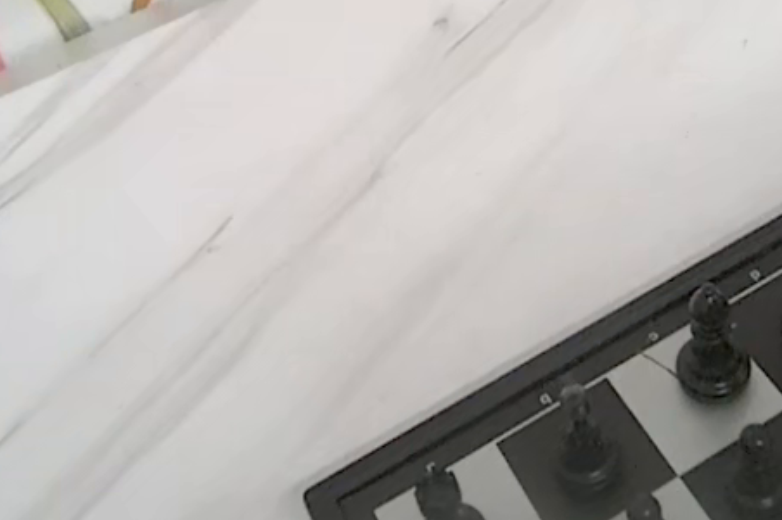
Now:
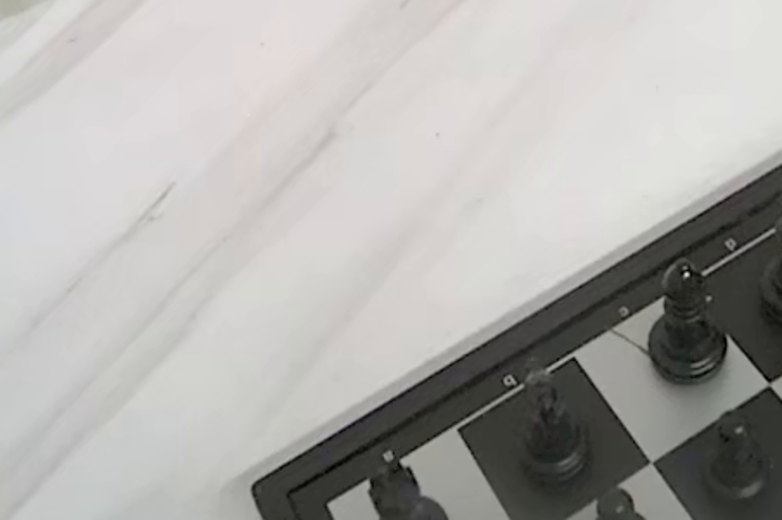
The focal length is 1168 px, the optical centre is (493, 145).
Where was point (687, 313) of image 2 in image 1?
[713, 336]
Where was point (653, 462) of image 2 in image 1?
[680, 475]
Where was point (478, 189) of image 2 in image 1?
[516, 224]
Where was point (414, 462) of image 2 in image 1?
[456, 470]
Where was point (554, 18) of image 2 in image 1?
[590, 66]
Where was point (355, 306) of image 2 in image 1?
[400, 332]
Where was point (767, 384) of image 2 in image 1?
out of view
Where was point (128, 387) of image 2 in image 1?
[187, 405]
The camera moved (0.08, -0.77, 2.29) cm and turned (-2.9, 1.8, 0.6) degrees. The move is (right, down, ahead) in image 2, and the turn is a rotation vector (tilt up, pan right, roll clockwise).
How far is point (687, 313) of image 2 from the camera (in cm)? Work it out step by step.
In image 1: (713, 336)
Lens distortion: small, but non-square pixels can throw off triangulation
Estimated depth: about 29.1 cm
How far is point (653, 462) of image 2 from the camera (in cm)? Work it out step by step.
In image 1: (680, 475)
Lens distortion: small, but non-square pixels can throw off triangulation
Estimated depth: about 28.3 cm
